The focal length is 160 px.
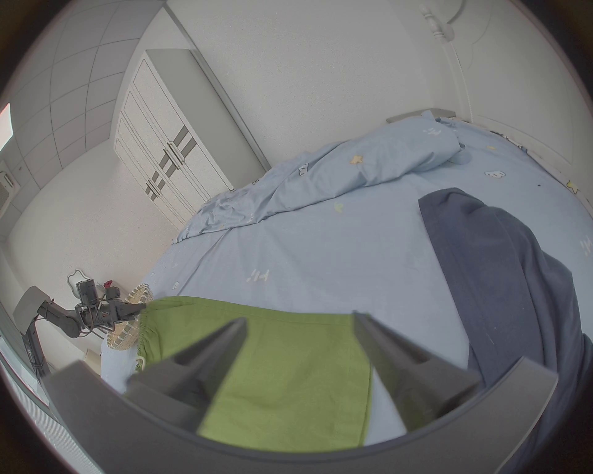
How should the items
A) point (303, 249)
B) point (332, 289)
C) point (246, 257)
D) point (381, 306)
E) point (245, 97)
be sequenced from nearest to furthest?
point (381, 306) → point (332, 289) → point (303, 249) → point (246, 257) → point (245, 97)

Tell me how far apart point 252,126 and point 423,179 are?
1.51m

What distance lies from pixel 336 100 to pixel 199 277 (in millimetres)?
1389

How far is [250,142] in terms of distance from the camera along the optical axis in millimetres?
1374

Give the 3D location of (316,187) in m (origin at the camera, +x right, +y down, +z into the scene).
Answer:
(0.056, -0.132, 0.414)

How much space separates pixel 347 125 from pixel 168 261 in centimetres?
154.0

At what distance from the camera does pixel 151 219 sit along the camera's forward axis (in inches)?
73.26

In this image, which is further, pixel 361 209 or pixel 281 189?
pixel 281 189

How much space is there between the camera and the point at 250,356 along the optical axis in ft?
0.59

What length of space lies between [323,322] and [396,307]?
86 mm

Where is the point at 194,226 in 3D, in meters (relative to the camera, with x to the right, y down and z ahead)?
(-0.572, -0.063, 0.815)

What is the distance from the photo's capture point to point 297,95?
1000mm

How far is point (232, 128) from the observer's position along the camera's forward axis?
1.22 metres

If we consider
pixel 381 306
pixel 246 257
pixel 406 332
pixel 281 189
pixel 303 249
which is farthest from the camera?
pixel 281 189

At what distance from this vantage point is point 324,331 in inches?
6.58

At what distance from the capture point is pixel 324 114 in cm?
105.3

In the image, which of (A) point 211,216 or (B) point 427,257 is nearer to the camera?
(B) point 427,257

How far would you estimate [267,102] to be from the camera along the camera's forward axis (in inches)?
42.89

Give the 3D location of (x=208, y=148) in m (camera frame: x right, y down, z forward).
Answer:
(-0.655, -0.660, 1.010)

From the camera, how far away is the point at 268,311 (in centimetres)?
22.5

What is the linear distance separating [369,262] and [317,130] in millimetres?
1312

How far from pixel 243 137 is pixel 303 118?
0.60m

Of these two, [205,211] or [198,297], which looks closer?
[198,297]
